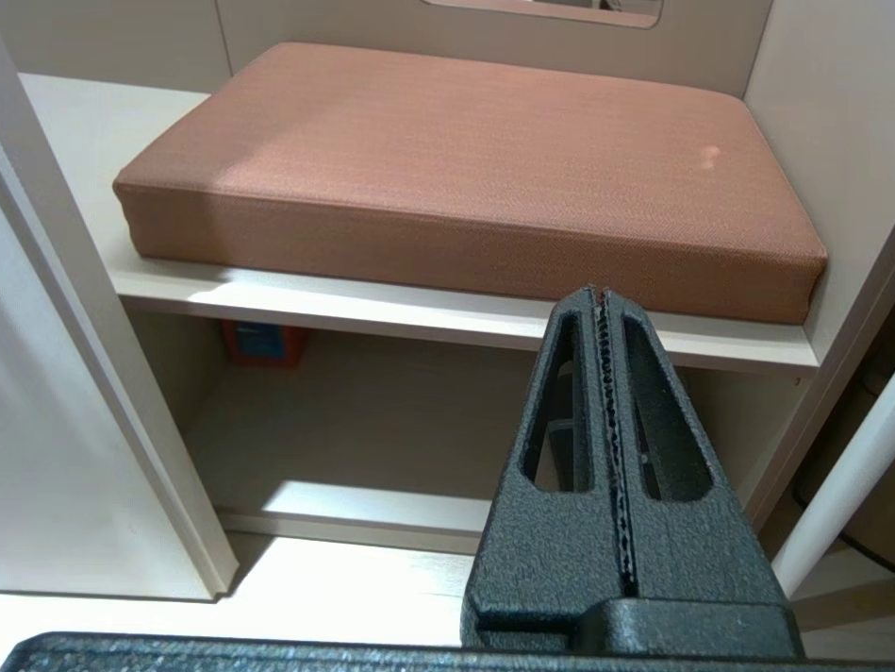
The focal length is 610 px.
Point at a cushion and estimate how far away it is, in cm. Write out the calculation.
Location: (469, 170)
Edges: (152, 142), (804, 211)
Size in the image = √((804 − 152)² + (211 − 142)²) = 656 px
Physical size ≈ 66.3 cm
Distance = focal length × physical size / size in the image = 610 × 66.3 / 656 = 61.7 cm
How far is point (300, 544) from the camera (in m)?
0.840
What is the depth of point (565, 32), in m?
0.851
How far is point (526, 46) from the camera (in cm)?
86.4
